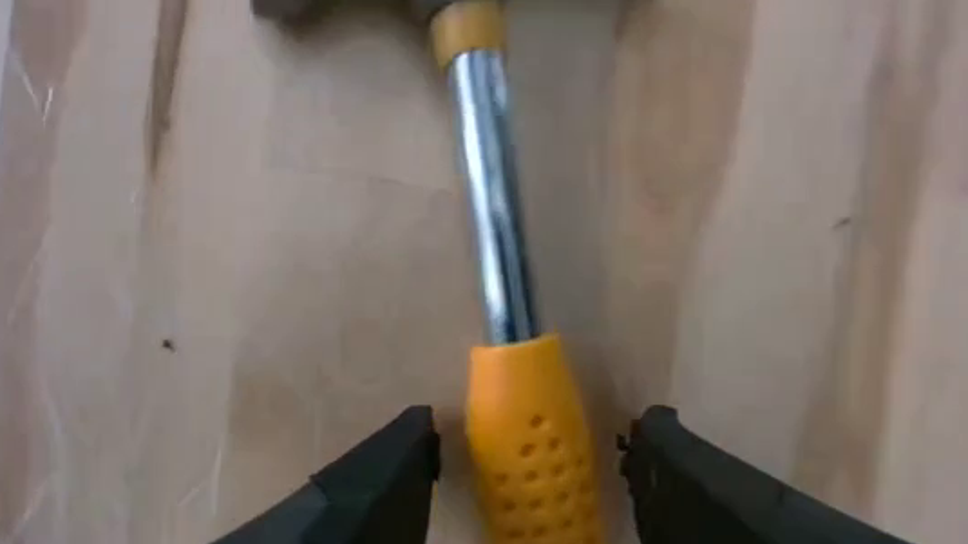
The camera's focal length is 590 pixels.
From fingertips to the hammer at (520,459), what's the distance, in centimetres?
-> 1.3 cm
